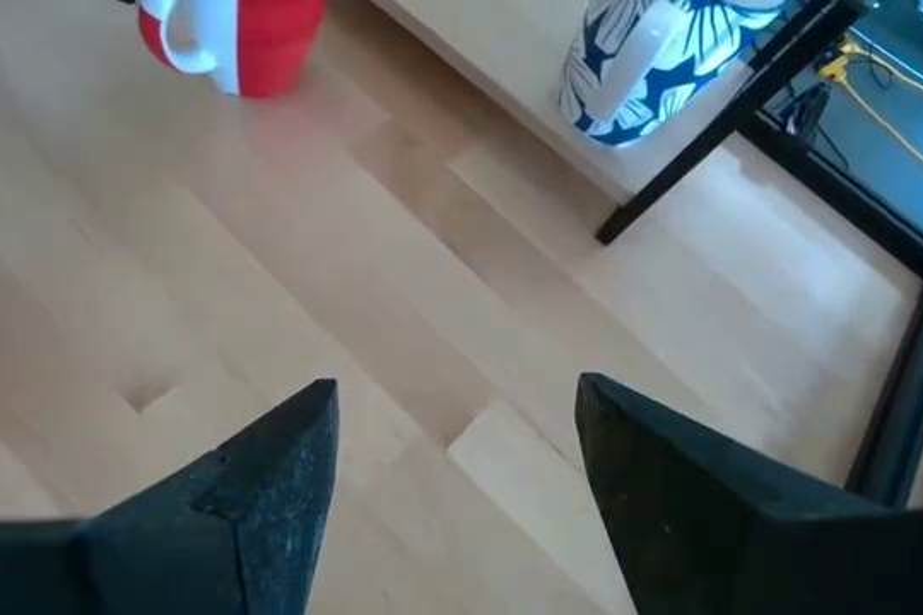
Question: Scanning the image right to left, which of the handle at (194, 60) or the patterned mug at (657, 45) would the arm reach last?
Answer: the handle

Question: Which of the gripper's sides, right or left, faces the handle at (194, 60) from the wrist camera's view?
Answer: left

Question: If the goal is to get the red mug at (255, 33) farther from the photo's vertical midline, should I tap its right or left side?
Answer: right

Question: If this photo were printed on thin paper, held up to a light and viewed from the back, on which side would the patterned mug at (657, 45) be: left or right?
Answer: left

